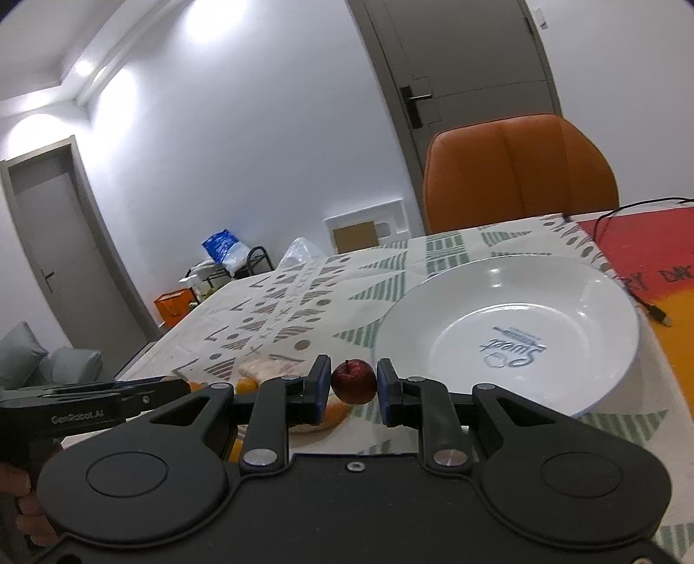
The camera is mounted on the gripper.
> Tell me the distance between the white plate at pixel (508,334) and the small red apple at pixel (354,381). (in m)
Around 0.18 metres
> Is the white plate at pixel (508,334) further back in the scene than point (327,39)? (yes/no)
No
> The small red apple at pixel (354,381) — depth (m)?
Around 0.12 metres
